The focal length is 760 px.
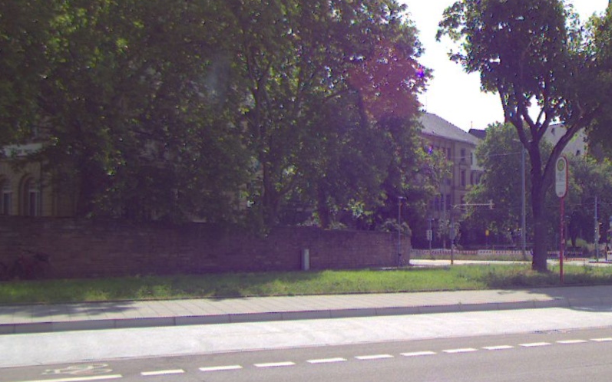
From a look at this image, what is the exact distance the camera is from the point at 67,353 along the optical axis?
35.9 feet

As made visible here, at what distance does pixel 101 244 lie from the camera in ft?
107

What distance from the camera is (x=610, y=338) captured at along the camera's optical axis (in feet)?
36.2

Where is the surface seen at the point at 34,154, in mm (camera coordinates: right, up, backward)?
(-12305, 1577, -37997)

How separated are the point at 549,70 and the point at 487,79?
236 cm

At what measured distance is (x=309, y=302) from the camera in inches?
608

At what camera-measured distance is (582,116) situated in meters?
25.7

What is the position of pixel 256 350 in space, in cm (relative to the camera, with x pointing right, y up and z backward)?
(-65, -212, -1061)

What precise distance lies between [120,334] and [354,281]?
7.65 m

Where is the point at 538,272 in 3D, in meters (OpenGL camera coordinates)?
(6.67, -2.24, -20.96)

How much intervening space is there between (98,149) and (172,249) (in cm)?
599

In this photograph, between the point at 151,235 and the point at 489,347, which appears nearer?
the point at 489,347

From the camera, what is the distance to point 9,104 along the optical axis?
24.8 meters

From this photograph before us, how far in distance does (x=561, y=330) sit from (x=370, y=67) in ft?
94.9

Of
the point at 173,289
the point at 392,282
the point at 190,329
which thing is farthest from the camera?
the point at 392,282

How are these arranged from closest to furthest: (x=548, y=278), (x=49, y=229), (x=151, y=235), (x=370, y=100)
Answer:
(x=548, y=278), (x=49, y=229), (x=151, y=235), (x=370, y=100)

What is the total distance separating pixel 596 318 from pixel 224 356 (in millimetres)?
7613

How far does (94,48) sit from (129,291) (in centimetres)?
1140

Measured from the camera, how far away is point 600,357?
9.15 metres

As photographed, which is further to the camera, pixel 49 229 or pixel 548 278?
pixel 49 229

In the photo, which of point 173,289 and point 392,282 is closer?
point 173,289

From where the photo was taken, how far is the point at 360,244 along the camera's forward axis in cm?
4786

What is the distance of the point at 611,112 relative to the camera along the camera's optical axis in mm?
25840
